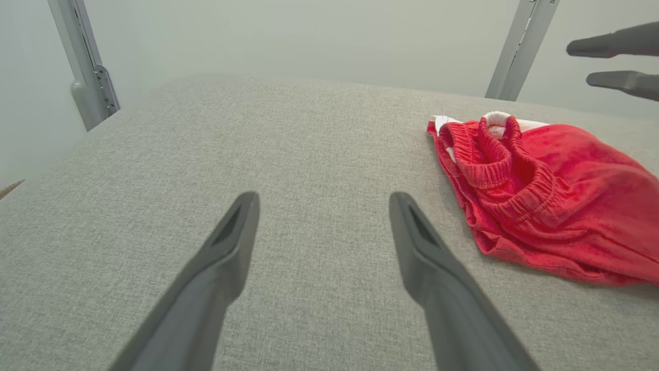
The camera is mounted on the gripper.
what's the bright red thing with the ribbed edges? It's a crumpled piece of red fabric, likely a garment, with ribbed bands and some white showing.
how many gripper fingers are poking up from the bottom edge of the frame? Two gripper fingers come up from the bottom edge.
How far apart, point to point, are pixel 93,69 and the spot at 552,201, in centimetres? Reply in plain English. Looks like 96.3 cm.
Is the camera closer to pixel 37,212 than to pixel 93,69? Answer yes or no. Yes
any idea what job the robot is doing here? It looks like a cloth-handling job, maybe folding or picking up laundry, but one frame doesn't confirm which.
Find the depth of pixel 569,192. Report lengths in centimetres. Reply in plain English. Looks like 22.7 cm.
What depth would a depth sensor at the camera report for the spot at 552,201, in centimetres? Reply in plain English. Somewhere near 21.7 cm.
